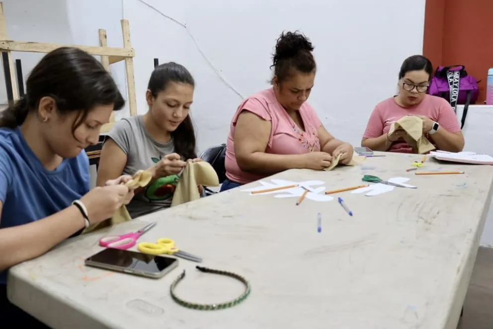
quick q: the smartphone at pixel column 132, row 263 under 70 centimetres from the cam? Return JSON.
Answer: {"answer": false}
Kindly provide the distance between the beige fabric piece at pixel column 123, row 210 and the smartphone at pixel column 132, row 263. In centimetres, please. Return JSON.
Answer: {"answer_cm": 26.9}
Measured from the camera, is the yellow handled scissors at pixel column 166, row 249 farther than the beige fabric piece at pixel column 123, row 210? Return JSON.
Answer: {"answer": false}
